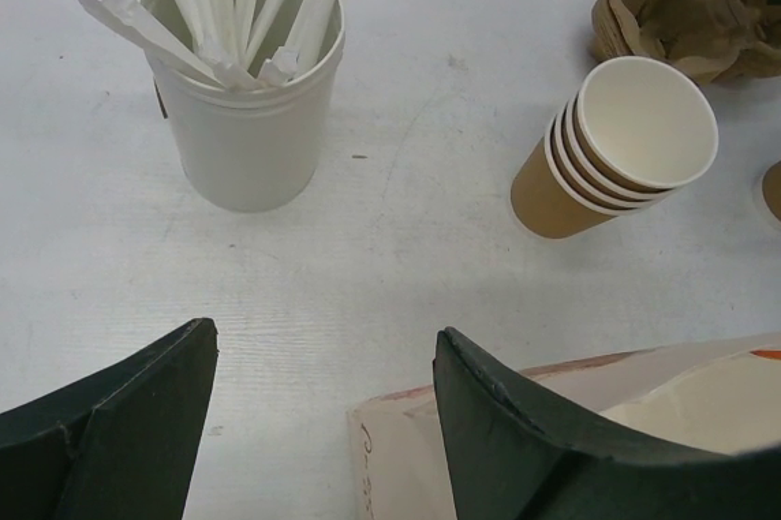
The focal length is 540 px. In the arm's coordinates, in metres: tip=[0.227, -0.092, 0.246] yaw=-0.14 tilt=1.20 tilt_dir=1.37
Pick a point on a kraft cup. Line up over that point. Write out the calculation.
Kraft cup: at (646, 124)
Where the gripper would land: (287, 401)
Gap right in the picture ≈ 0.213 m
Gap up in the picture ≈ 0.164 m
Picture right, in the arm's axes = (cos(yaw), sin(yaw)) = (cos(-0.14), sin(-0.14)) = (0.990, -0.140)
Picture up, in the arm's axes = (-sin(yaw), cos(yaw)) = (0.140, 0.990)
Move = gap right × picture right + gap up × picture up = 0.213 × (0.990, -0.140) + 0.164 × (0.140, 0.990) = (0.234, 0.133) m
Target = tip + move = (0.227, -0.092) + (0.234, 0.133) = (0.461, 0.041) m
Length of the move = √(0.234² + 0.133²) = 0.269 m
Lined up already (within 0.02 m)? 0.269 ≥ 0.02, so no
